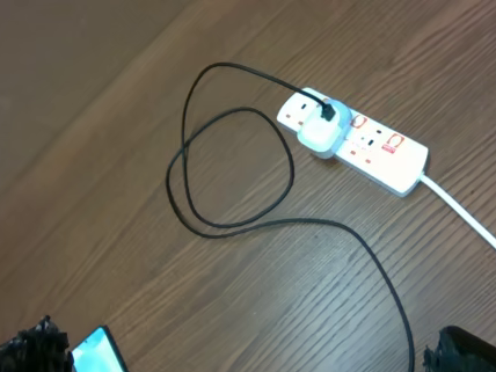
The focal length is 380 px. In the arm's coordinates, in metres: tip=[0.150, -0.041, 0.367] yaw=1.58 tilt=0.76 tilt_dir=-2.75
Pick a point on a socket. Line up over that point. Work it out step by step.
Socket: at (378, 151)
Spot straight below the gripper: (366, 318)
Gap right in the picture ≈ 0.031 m
Gap up in the picture ≈ 0.200 m
Picture right, in the arm's axes = (cos(yaw), sin(yaw)) = (cos(1.58), sin(1.58)) = (-0.009, 1.000)
Picture up, in the arm's axes = (-sin(yaw), cos(yaw)) = (-1.000, -0.009)
Move = gap right × picture right + gap up × picture up = 0.031 × (-0.009, 1.000) + 0.200 × (-1.000, -0.009) = (-0.200, 0.029) m
Target = tip + move = (0.150, -0.041) + (-0.200, 0.029) = (-0.050, -0.012) m
Length of the move = √((-0.200)² + 0.029²) = 0.202 m
Lined up before moving (within 0.02 m)? 0.202 ≥ 0.02, so no
